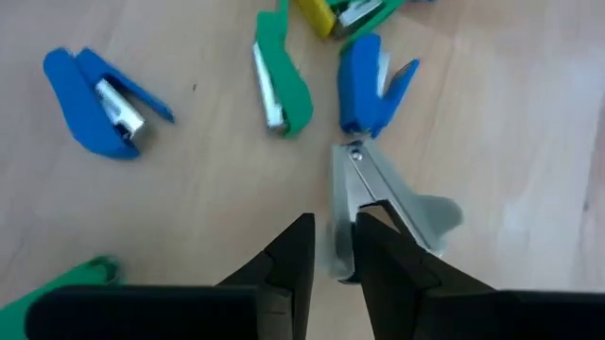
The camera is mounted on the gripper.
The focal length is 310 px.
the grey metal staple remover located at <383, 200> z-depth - 12 cm
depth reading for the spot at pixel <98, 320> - 4 cm
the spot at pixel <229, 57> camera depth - 12 cm
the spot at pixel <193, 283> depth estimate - 11 cm
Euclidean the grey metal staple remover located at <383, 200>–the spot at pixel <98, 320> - 10 cm
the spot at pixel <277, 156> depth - 12 cm
